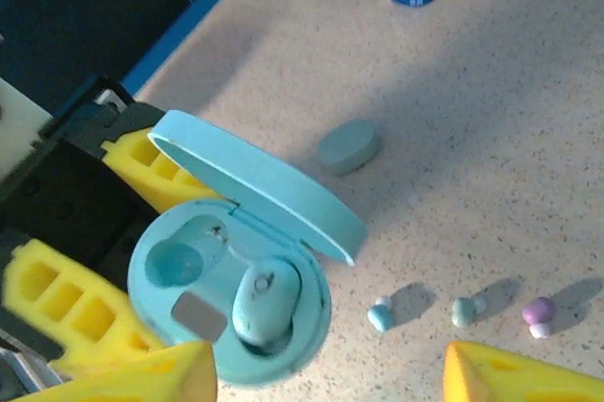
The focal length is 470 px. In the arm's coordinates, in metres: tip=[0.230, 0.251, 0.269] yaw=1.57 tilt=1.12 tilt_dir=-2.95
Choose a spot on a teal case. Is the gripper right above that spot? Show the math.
Teal case: at (195, 252)
Where the gripper would land: below the image
Gap right in the image ≈ -0.042 m
Gap up in the image ≈ 0.037 m
Image right, in the arm's axes = (cos(yaw), sin(yaw)) = (cos(1.57), sin(1.57)) = (0.001, 1.000)
Image up, in the arm's axes = (-sin(yaw), cos(yaw)) = (-1.000, 0.001)
Move = gap right × image right + gap up × image up = -0.042 × (0.001, 1.000) + 0.037 × (-1.000, 0.001) = (-0.037, -0.042) m
Target = tip + move = (0.230, 0.251) + (-0.037, -0.042) = (0.193, 0.209) m
Length of the move = √((-0.037)² + (-0.042)²) = 0.056 m
Lined up (within 0.02 m)? 0.056 ≥ 0.02, so no
